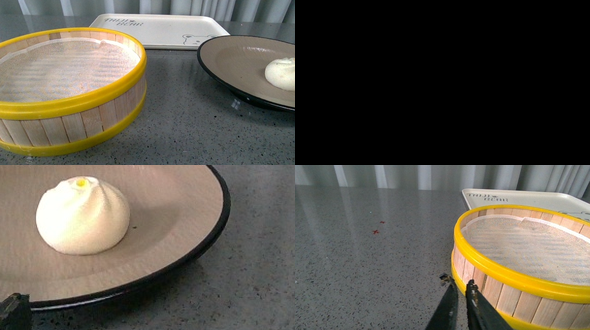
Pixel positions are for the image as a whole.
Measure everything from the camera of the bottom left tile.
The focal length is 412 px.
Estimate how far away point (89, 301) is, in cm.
18.2
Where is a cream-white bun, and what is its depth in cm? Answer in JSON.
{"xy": [81, 216], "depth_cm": 23.8}
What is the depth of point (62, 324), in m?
0.230
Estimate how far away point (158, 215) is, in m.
0.284
